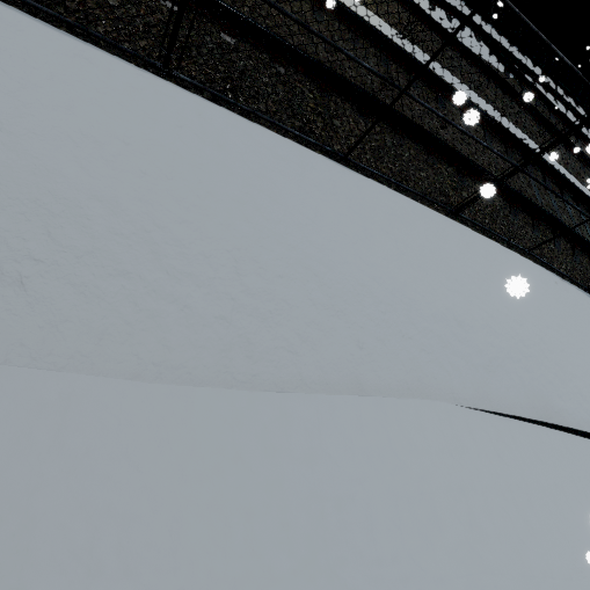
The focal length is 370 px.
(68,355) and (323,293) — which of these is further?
(323,293)

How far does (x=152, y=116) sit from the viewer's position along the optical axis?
3238 millimetres

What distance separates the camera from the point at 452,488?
303cm

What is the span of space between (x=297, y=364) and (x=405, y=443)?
1.06 metres

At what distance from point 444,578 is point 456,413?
49.6 inches

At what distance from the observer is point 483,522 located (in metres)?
3.03

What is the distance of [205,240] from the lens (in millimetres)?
2975

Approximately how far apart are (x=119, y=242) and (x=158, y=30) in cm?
243

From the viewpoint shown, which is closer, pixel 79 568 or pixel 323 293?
pixel 79 568

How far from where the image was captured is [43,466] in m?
1.84

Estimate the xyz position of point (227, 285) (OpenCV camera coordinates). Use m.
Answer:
(-0.52, -0.08, 2.92)

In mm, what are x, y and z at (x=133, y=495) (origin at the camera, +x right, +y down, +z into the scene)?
(-813, 1012, 1970)

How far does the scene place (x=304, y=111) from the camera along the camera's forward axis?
14.2ft

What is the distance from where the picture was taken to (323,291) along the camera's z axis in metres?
3.40

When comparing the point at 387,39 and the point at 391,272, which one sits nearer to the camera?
the point at 391,272

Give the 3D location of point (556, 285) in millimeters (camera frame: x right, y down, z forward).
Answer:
(4591, -170, 6283)

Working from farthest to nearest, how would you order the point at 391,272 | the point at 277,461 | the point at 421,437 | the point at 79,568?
1. the point at 391,272
2. the point at 421,437
3. the point at 277,461
4. the point at 79,568

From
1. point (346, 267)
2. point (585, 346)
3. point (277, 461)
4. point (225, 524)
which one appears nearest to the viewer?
point (225, 524)

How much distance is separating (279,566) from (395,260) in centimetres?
303

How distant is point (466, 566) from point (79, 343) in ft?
10.3

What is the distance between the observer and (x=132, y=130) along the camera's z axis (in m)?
3.07

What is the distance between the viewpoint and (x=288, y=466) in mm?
2424

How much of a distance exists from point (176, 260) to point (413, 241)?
2.95m
